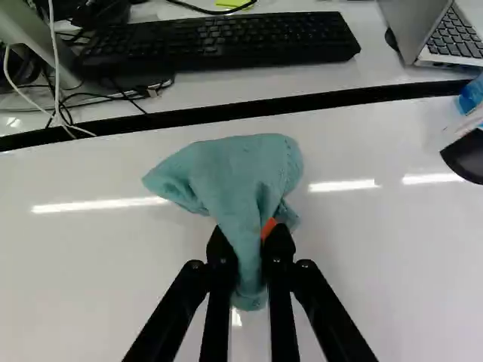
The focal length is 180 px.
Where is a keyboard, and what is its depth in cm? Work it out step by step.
Pixel: (281, 38)
Endpoints: (81, 52), (352, 34)
Size in the image = √((352 − 81)² + (52 − 34)²) = 272 px
Physical size ≈ 43.0 cm
Distance from the camera = focal length × physical size / size in the image = 180 × 43.0 / 272 = 28.5 cm
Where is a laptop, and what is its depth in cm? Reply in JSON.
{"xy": [445, 41], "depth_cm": 26.0}
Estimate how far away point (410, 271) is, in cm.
18.4
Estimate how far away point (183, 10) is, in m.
0.358
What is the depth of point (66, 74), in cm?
26.7
